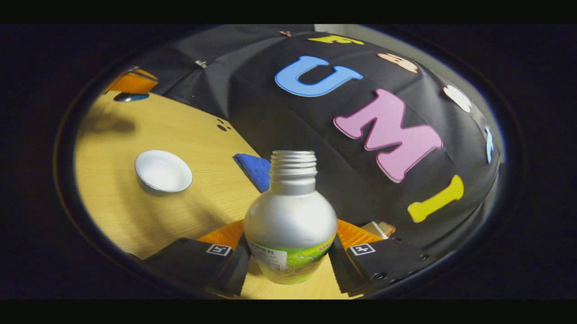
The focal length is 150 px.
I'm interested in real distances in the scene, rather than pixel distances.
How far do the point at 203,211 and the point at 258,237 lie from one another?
0.421 feet

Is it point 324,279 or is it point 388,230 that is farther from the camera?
point 388,230

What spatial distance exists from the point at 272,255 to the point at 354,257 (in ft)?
0.176

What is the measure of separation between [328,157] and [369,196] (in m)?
0.226

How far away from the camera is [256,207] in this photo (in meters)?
0.098

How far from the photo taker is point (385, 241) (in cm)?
7.5

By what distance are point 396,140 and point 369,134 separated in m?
0.107

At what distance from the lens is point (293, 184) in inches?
3.58

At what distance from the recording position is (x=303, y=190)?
0.093 meters

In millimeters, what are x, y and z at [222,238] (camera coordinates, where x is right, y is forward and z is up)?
(-48, 96, -54)

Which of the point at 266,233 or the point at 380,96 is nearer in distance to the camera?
the point at 266,233

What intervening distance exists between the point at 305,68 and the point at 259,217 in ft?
2.465

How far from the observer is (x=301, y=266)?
9.2 centimetres

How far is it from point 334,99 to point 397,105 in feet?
0.852

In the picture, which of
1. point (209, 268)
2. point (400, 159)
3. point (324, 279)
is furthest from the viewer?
point (400, 159)

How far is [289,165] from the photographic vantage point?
0.090 m

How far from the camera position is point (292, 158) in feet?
0.296

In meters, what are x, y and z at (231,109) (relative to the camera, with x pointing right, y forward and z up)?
(-0.290, 0.682, 0.405)

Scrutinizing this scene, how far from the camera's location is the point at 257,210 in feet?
0.313

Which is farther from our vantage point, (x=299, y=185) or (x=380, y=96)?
(x=380, y=96)

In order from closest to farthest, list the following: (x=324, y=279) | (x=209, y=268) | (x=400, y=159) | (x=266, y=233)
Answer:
(x=209, y=268) → (x=266, y=233) → (x=324, y=279) → (x=400, y=159)

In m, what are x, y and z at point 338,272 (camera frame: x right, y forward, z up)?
(0.038, 0.080, -0.078)

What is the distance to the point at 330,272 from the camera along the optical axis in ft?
0.776
